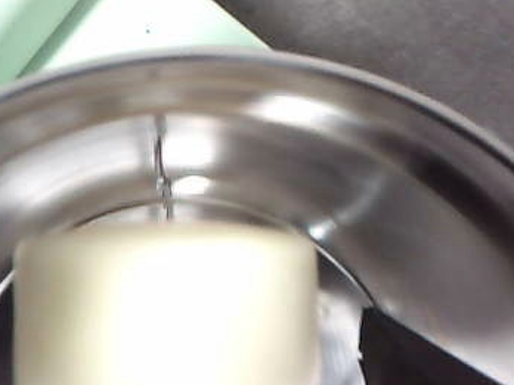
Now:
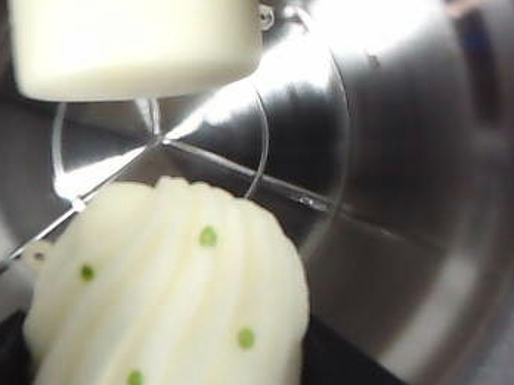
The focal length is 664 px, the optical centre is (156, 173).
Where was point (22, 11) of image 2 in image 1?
[27, 328]
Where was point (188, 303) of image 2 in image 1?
out of view
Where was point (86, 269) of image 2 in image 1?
out of view
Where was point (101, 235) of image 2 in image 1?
out of view
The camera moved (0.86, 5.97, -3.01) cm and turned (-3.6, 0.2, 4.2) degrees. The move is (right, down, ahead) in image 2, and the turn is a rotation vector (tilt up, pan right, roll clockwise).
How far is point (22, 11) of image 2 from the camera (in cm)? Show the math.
Same point in image 1: (27, 328)
Lens distortion: small
Without the rotation = (27, 328) rotated by (3.6, -0.2, -4.2) degrees = (36, 294)
Parallax in y = 294 − 11 = 283 px
Pixels from centre = 294 − 173 = 121 px
Depth = (focal length × move down − pixels from centre × move ahead) / parallax = (664 × 5.97 − 121 × (-3.01)) / 283 = (3964.08 − (-364.21)) / 283 = 4328.29 / 283 = 15.3 cm
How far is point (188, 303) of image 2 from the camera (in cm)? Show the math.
Same point in image 1: out of view, so can't triangulate
Depth by eye ≈ 10.1 cm
